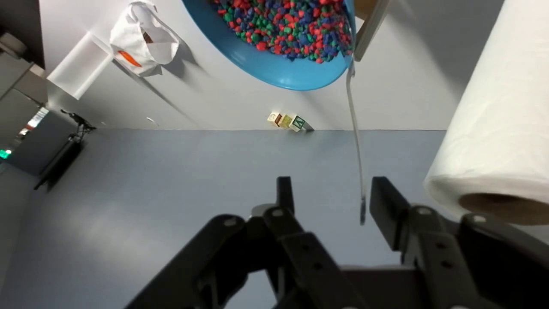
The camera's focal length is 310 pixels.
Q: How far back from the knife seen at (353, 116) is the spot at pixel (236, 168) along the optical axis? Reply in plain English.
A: 39.1 centimeters more distance.
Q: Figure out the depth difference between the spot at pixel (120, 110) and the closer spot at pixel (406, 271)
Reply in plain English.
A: 216.0 centimeters behind.
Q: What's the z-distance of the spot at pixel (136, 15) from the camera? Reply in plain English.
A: It's roughly 76.7 centimeters from the lens.
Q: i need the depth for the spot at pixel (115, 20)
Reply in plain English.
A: Depth: 92.8 centimeters.
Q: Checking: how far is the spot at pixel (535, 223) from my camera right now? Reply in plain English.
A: The spot at pixel (535, 223) sits about 17.0 centimeters away.
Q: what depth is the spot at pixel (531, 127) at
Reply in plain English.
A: Close to 15.2 centimeters.
